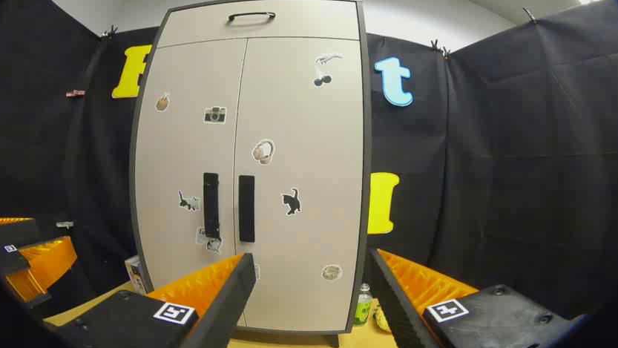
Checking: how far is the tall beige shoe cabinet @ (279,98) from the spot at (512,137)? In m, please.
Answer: 1.049
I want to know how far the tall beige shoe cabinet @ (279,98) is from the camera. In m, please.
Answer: 0.456
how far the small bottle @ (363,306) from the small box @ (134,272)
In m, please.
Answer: 0.684
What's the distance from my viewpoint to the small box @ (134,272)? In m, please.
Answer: 0.522
